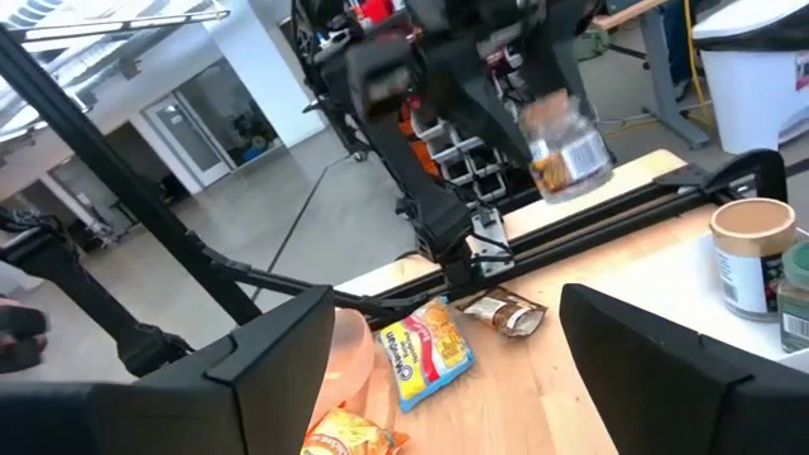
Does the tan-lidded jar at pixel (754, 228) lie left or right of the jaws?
right
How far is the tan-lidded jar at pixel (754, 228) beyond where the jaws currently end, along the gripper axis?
about 24.0 centimetres
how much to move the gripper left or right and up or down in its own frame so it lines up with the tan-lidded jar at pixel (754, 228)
29.6 centimetres to the right and 6.8 centimetres down
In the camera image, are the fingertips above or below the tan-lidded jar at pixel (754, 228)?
below
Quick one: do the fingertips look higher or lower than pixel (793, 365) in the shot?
higher
